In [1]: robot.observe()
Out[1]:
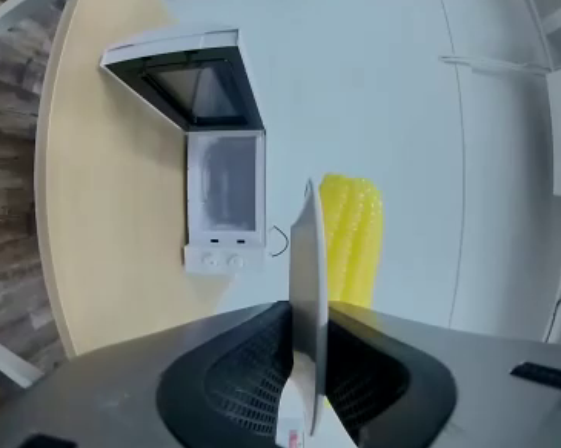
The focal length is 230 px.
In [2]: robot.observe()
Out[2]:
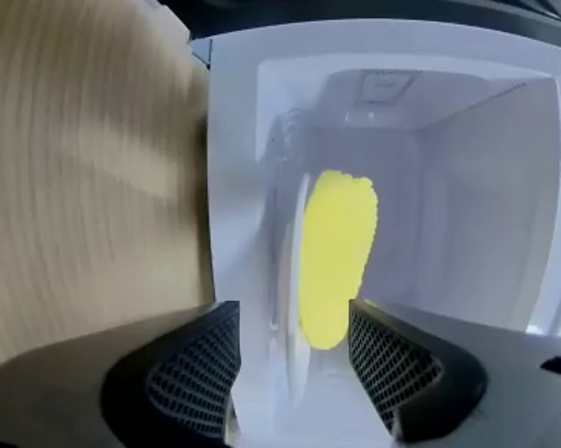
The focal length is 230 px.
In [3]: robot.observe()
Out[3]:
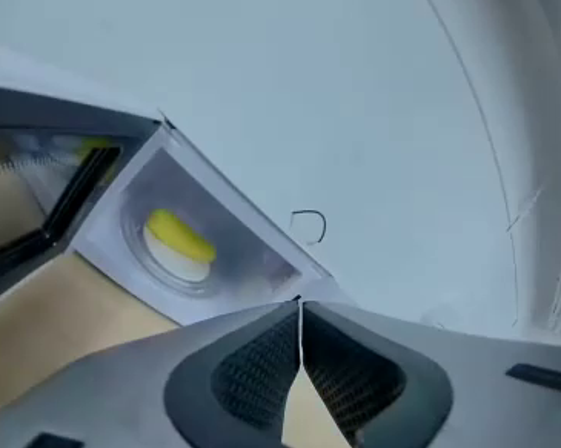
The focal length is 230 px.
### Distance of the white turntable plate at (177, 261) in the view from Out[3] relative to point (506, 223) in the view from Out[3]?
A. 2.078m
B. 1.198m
A. 2.078m

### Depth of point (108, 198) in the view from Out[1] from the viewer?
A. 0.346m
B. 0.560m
A. 0.346m

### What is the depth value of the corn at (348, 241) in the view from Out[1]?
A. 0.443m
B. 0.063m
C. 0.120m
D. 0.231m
C. 0.120m

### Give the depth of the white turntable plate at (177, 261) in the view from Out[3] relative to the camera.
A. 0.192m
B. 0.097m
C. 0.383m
C. 0.383m

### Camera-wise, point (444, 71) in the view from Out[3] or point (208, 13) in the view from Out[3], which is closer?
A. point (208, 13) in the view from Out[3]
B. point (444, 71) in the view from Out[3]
A. point (208, 13) in the view from Out[3]

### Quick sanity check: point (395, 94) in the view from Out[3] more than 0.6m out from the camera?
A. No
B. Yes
B. Yes

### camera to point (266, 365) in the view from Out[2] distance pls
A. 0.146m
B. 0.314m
A. 0.146m

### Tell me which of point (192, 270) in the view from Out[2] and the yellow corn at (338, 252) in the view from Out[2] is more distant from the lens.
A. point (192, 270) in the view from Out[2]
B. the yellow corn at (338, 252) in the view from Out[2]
A. point (192, 270) in the view from Out[2]

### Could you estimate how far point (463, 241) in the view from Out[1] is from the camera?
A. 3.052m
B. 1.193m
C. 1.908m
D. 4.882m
B. 1.193m

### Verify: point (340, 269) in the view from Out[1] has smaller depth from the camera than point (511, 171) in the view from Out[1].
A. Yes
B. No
A. Yes

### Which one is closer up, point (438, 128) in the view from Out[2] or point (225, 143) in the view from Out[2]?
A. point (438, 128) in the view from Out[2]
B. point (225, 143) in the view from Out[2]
B. point (225, 143) in the view from Out[2]

